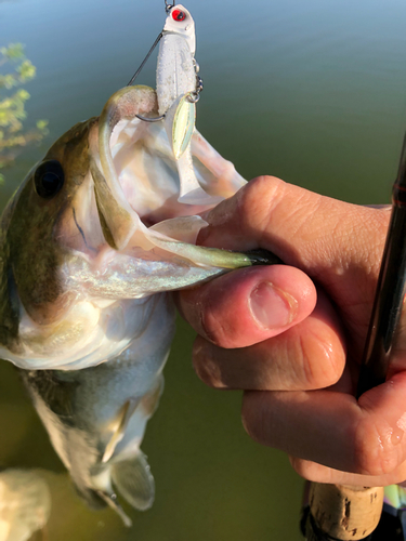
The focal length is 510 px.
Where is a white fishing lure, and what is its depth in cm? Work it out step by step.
Pixel: (179, 97)
Edges: (172, 7), (187, 201)
Size in the image = sqrt((187 - 172)^2 + (201 - 7)^2) = 195 px
True size: about 8.0 cm
Depth = focal length * true size / size in the image = 510 * 8.0 / 195 = 20.9 cm
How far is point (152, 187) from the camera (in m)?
0.260
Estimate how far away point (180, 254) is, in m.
0.204
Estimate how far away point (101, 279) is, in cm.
22.1
